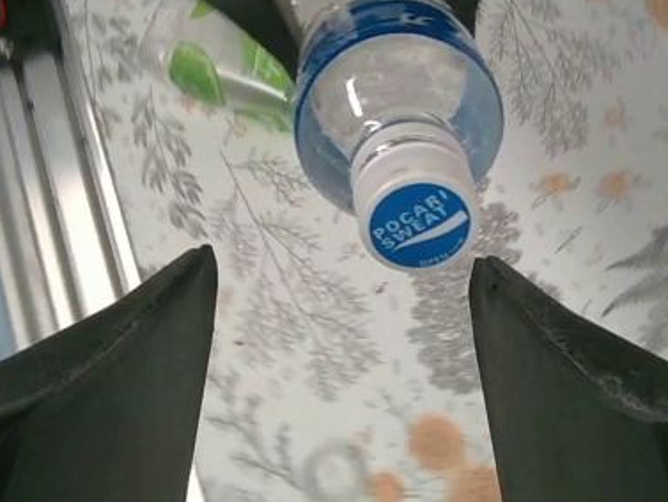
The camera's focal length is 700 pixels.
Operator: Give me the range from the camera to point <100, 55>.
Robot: About 18.5 in
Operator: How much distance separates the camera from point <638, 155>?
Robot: About 16.2 in
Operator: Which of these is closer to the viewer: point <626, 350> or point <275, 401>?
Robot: Point <626, 350>
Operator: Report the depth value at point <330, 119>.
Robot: About 7.8 in
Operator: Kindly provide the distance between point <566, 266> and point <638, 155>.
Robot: About 3.2 in
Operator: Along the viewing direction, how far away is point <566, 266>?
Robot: About 16.1 in
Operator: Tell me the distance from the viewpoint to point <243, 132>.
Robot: About 17.6 in
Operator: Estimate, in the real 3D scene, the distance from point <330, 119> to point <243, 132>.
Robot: About 10.2 in
